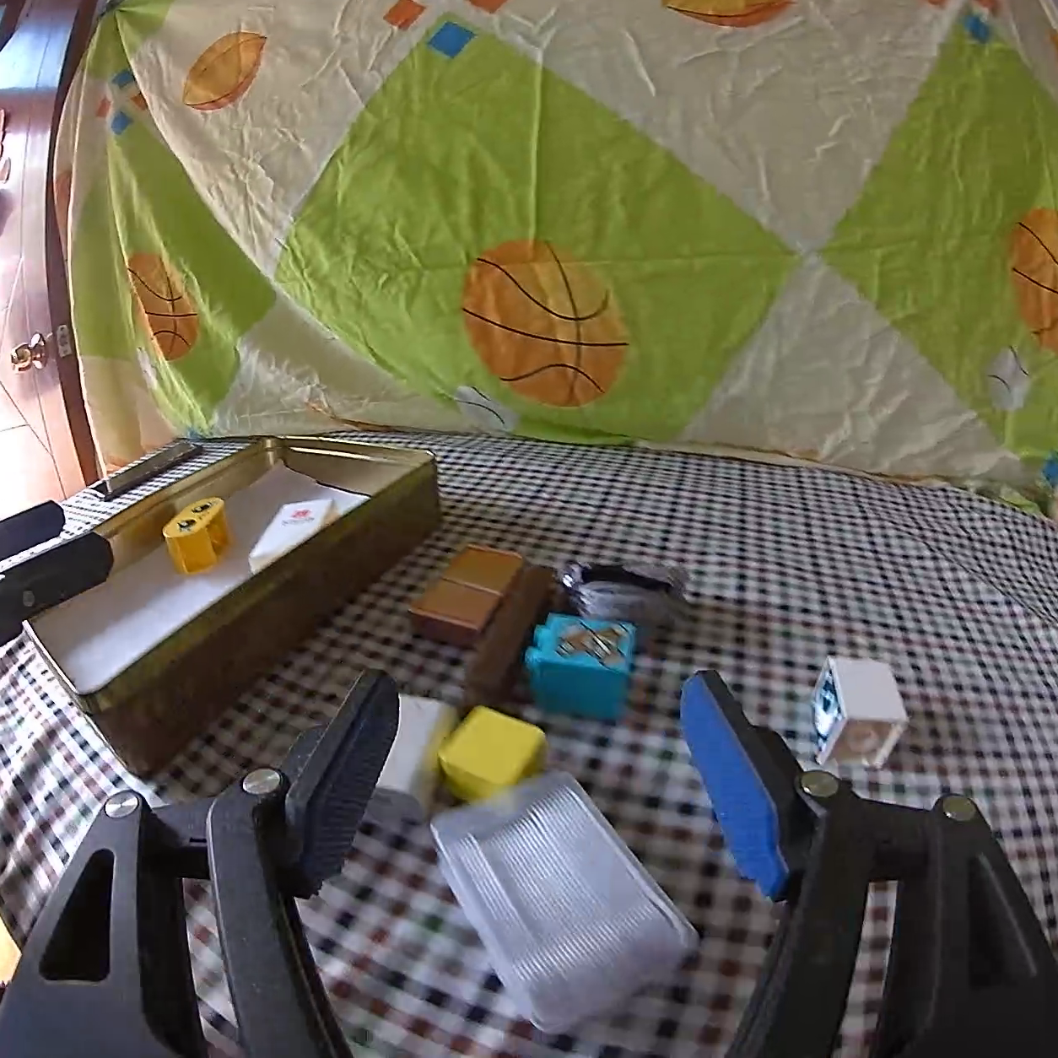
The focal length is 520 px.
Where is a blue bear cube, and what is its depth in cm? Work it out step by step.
Position in the image: (580, 663)
Edges: (525, 658), (629, 673)
Size in the image = sqrt((629 - 525)^2 + (673 - 658)^2) = 105 px
True size: about 4.3 cm
Depth = focal length * true size / size in the image = 520 * 4.3 / 105 = 21.3 cm
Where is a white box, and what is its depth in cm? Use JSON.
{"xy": [857, 701], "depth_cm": 17.4}
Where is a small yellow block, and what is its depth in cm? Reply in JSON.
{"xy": [491, 751], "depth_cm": 17.3}
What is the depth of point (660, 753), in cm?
19.7
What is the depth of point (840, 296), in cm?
36.6
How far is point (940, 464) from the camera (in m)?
0.406
